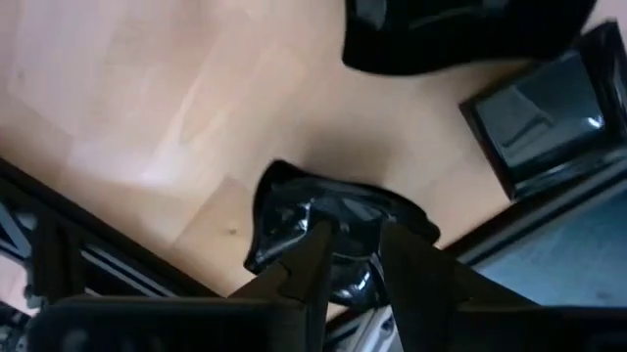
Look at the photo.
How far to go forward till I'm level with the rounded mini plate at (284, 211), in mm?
74mm more.
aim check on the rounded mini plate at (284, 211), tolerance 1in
No
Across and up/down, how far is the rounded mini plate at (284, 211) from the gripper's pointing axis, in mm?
The gripper should go 29mm left and 27mm down.
